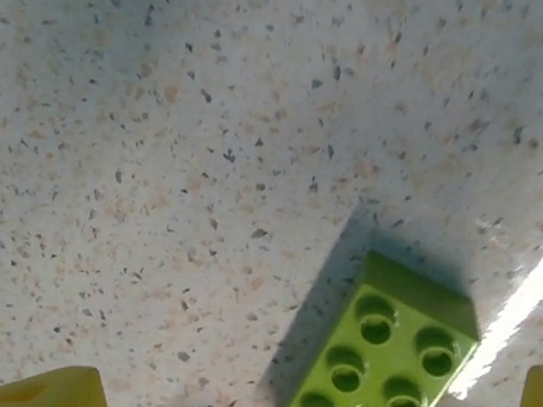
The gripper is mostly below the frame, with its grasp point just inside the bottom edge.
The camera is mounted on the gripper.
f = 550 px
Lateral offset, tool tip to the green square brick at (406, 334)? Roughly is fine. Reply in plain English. The TCP must translate sideways to align with the green square brick at (406, 334), by 1 in right.
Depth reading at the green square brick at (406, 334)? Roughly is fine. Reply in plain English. Seen from the camera, the green square brick at (406, 334) lies at a depth of 5 in.
